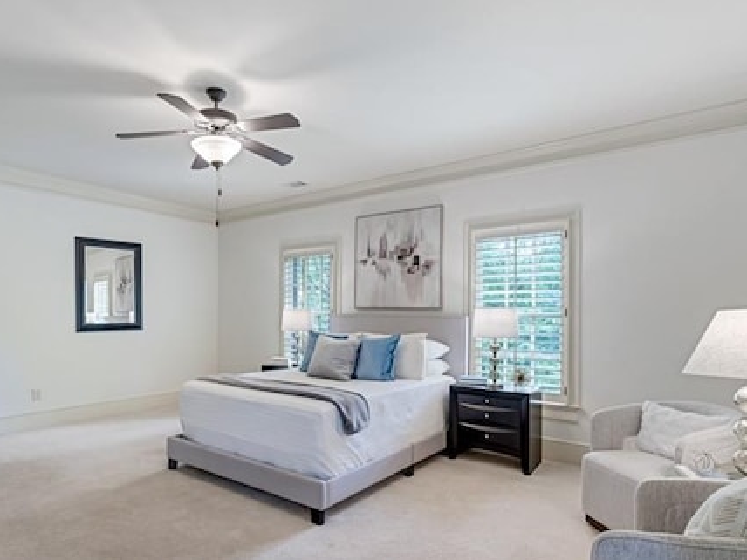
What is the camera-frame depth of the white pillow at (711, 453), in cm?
241.4
